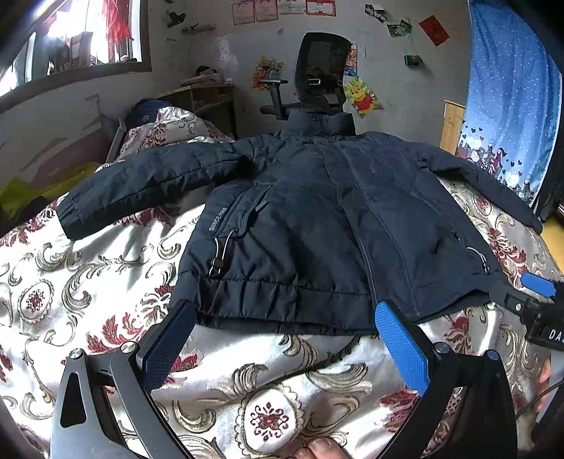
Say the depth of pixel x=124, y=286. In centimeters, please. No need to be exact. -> Roughly 23 cm
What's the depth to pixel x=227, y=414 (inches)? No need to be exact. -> Roughly 6 in
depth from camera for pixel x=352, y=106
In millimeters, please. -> Roughly 1768 mm
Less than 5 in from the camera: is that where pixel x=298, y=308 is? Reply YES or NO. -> NO
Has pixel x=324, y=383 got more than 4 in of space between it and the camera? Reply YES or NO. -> YES
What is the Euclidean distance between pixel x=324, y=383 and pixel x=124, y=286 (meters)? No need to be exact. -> Roughly 0.27 m
